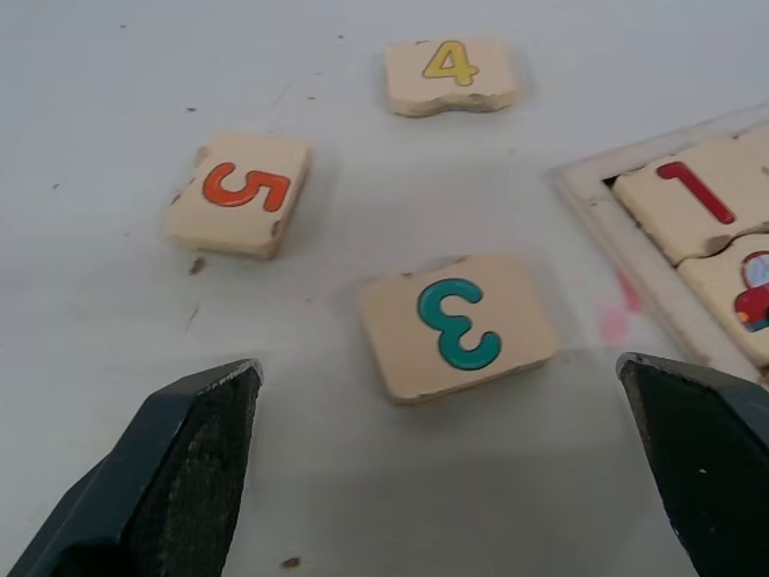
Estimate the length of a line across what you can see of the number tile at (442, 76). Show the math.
Real span ≈ 3.5 cm
Edge pixels: (388, 80), (512, 72)
Span in pixels = √((512 - 388)² + (80 - 72)²) = 124 px
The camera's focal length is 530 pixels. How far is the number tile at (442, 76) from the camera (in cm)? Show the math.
Distance = focal length · real span / span in pixels = 530 · 3.5 / 124 = 15.0 cm
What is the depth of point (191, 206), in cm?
12.5
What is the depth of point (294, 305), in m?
0.117
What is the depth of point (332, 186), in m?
0.133
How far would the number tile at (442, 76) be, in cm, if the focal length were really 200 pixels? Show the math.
Distance = focal length · real span / span in pixels = 200 · 3.5 / 124 = 5.6 cm
